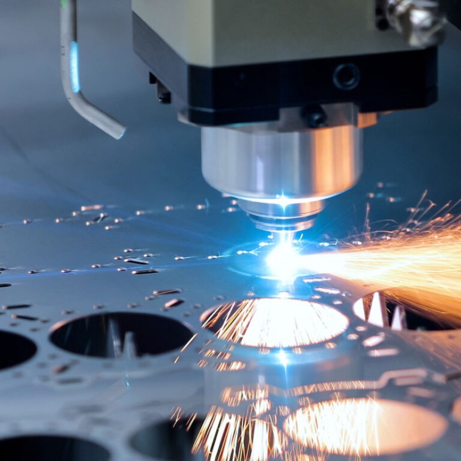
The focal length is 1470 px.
What's the range from the camera to the silver metal cylinder at (282, 170)? Measure in centimeters. Roughly is fine. Digits only.

55

how long is the silver metal cylinder at (282, 170)
Measure in centimeters. Roughly is fine. Digits only.

6

